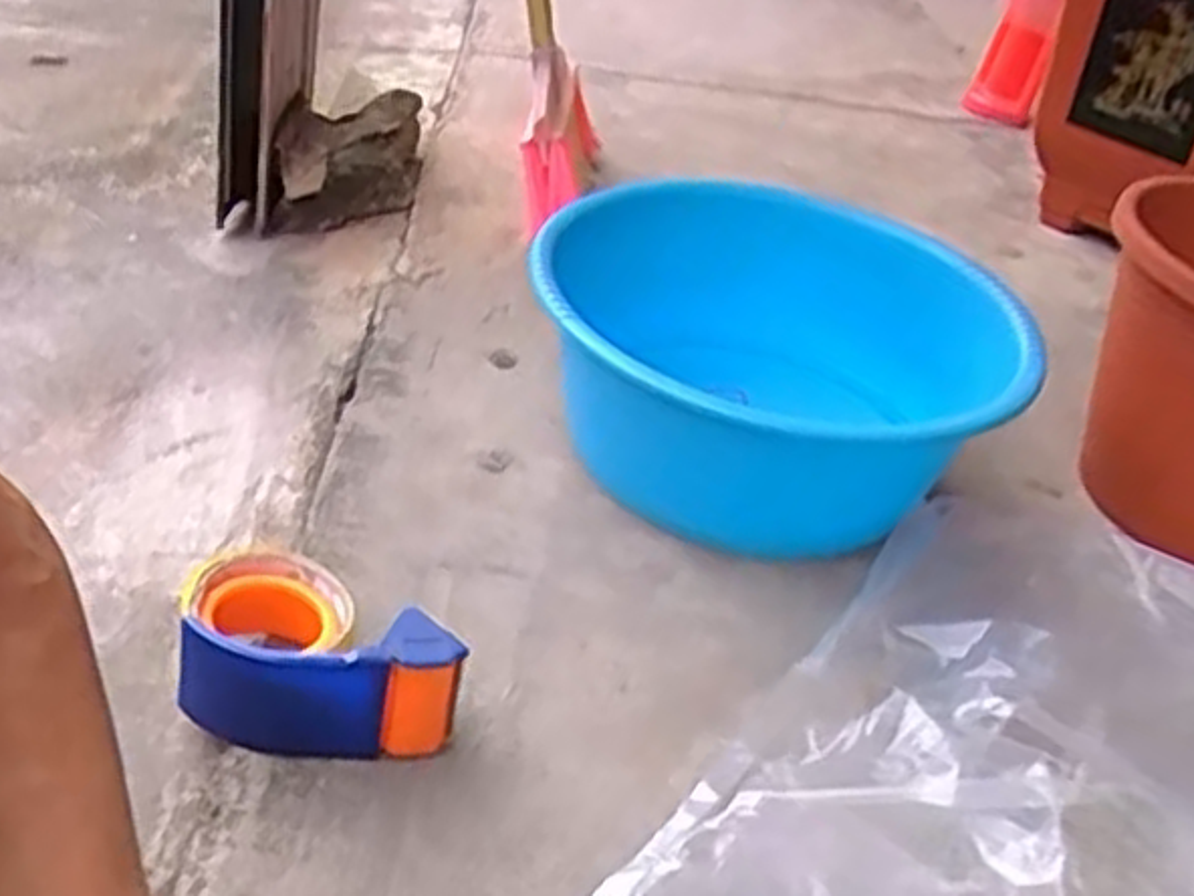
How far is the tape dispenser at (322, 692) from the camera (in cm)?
64.5
